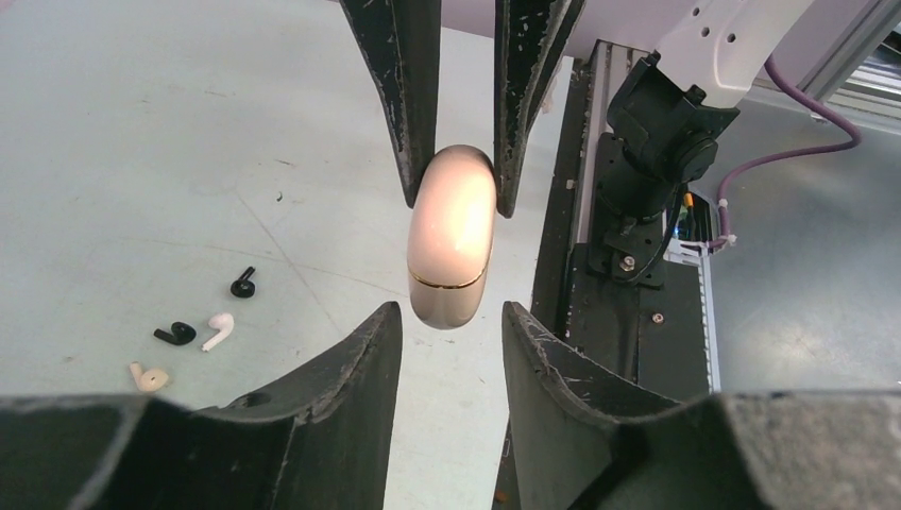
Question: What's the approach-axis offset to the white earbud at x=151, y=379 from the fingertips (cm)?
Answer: In the gripper's forward direction, the gap from the tips to the white earbud at x=151, y=379 measures 5.4 cm.

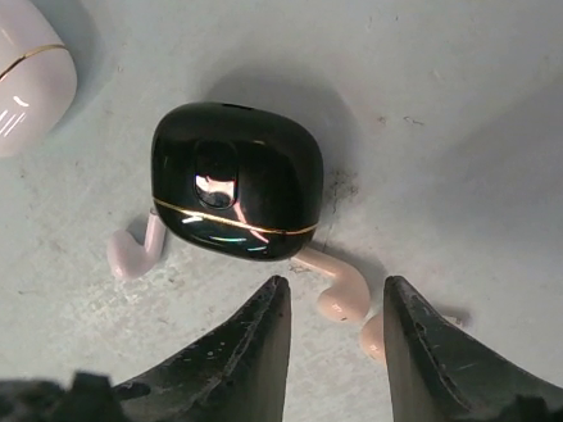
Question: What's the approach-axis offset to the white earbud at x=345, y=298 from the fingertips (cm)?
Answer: In the gripper's forward direction, the gap from the tips to the white earbud at x=345, y=298 measures 0.9 cm.

